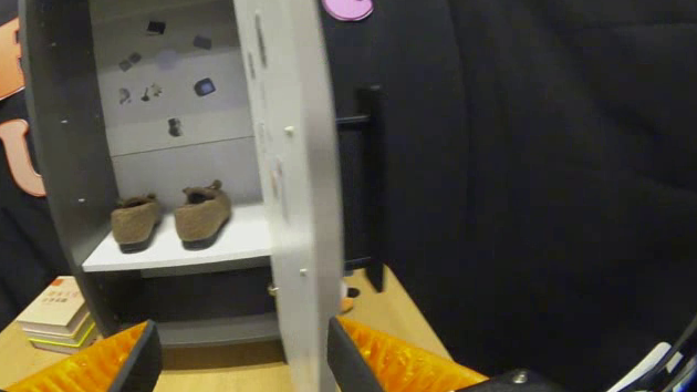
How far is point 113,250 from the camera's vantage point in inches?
21.06

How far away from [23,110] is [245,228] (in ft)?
2.57

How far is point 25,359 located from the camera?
50.5 centimetres

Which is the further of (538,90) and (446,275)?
(446,275)

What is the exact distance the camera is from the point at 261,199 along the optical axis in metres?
0.80

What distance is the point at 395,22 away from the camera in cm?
89.6

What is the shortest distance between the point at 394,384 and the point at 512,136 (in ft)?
3.30

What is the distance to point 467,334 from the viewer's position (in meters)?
1.20

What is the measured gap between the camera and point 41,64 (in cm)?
38.0

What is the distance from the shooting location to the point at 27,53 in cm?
33.8

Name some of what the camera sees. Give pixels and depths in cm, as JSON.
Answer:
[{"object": "cabinet", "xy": [63, 127], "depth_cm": 46.1}, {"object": "shelf", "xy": [177, 256], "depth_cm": 52.3}]

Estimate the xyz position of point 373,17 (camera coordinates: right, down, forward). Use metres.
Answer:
(0.102, -0.550, 0.888)

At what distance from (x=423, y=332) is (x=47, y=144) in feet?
2.62

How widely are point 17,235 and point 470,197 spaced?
1434 millimetres

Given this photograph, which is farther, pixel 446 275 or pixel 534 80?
pixel 446 275

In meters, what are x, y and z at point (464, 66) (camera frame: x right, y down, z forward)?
(0.371, -0.420, 0.990)

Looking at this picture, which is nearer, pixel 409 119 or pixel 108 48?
pixel 108 48

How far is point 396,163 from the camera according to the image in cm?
99.9
